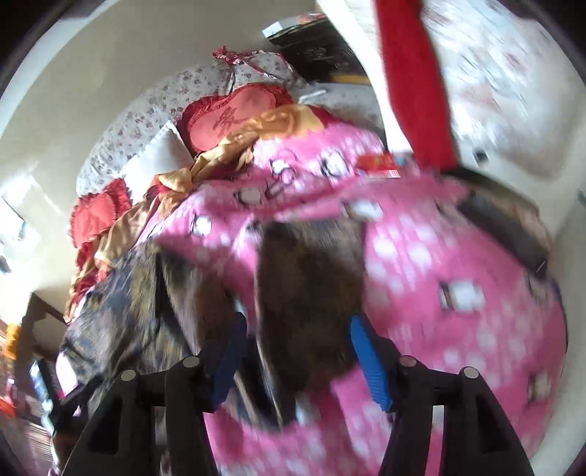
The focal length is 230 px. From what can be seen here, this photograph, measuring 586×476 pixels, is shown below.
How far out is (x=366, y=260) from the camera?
219mm

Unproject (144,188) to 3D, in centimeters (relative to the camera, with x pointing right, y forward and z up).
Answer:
(-52.3, 63.2, 24.6)

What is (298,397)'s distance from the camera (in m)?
0.175

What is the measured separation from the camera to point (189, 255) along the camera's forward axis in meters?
0.291

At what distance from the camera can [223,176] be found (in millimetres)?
450

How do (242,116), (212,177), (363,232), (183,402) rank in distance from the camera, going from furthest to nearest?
(242,116), (212,177), (363,232), (183,402)

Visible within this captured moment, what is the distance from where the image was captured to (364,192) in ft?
0.827

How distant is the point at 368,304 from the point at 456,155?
0.936ft

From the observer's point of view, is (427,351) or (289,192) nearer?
(427,351)

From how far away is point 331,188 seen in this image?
36.5 cm

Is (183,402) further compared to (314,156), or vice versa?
(314,156)

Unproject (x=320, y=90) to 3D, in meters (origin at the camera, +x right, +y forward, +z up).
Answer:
(0.094, 0.654, 0.616)

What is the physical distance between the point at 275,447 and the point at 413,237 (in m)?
0.244

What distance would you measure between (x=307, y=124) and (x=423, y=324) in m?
0.371

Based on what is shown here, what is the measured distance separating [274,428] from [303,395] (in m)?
0.044

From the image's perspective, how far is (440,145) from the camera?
260 mm

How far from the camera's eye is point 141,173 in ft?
2.068

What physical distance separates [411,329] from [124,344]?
36.9 cm

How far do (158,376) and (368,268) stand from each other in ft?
0.652

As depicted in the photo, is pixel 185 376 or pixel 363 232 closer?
pixel 185 376

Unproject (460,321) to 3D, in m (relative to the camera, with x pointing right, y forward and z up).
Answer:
(0.148, 0.157, -0.056)

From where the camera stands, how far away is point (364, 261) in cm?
21.9

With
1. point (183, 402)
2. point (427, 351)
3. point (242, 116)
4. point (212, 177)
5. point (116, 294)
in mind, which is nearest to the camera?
point (183, 402)
